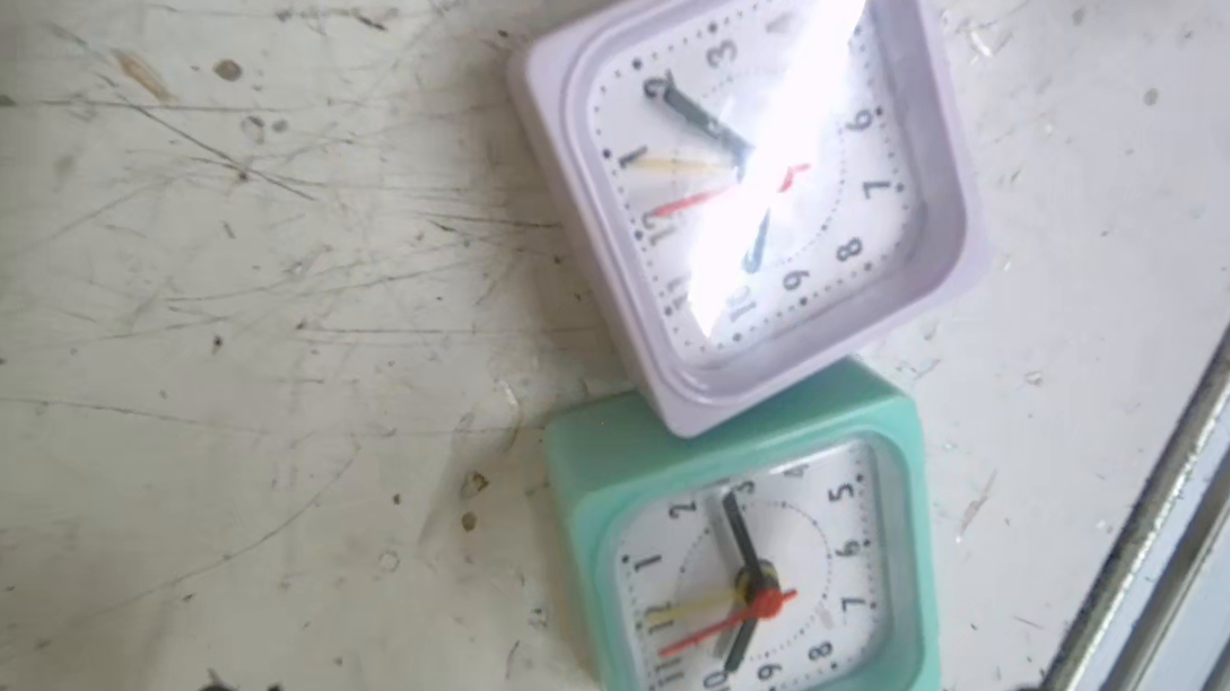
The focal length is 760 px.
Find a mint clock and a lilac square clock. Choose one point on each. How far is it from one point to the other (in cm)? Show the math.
Mint clock: at (747, 543), depth ≈ 13.0 cm
Lilac square clock: at (739, 115), depth ≈ 11.6 cm
Difference in the image plane ≈ 6.6 cm
Depth difference = 13.0 - 11.6 = 1.4 cm
Distance = √(difference in the image plane² + depth difference²) = √(6.6² + 1.4²) = 6.7 cm
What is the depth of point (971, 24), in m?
0.14
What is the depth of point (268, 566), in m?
0.13
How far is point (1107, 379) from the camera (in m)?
0.17
